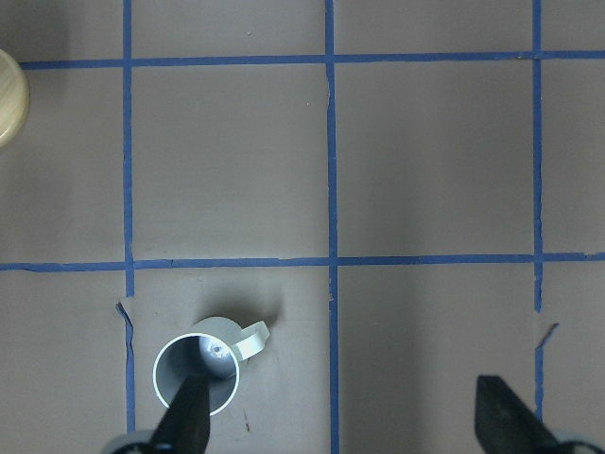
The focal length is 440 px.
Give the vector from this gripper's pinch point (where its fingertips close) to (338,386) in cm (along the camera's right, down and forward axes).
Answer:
(2.6, 13.1, 35.7)

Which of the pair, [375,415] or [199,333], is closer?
[199,333]

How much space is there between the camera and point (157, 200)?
20.38 inches

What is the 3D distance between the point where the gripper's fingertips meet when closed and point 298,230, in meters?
0.36

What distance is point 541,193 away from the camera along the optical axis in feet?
1.69

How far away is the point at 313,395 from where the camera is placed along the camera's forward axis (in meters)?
0.52

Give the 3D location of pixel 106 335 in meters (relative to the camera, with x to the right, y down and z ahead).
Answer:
(-0.238, 0.130, 0.519)

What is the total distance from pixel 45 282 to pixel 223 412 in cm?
26.2

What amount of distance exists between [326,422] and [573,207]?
0.39 meters

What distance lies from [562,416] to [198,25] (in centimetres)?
63.3

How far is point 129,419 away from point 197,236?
0.23 metres

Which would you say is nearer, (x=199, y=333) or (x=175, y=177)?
(x=199, y=333)

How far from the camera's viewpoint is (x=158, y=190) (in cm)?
51.8

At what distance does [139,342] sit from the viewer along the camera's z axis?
20.42 inches

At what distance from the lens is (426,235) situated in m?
0.52

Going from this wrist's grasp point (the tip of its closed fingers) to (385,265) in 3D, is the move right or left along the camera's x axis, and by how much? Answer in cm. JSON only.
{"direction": "right", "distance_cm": 8.1}

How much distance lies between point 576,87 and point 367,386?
42.9 cm

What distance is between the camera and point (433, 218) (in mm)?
515

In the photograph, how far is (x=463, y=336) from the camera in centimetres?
51.5

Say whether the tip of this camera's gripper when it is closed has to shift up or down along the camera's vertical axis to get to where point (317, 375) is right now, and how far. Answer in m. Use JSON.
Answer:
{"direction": "down", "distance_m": 0.117}

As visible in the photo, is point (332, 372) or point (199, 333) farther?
point (332, 372)

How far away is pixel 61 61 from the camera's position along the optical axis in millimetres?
518

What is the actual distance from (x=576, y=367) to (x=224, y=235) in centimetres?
44.4

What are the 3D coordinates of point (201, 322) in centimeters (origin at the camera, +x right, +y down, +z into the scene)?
(-12.0, 10.9, 49.9)

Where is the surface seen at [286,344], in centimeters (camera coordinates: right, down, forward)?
(-2.3, 14.0, 51.7)
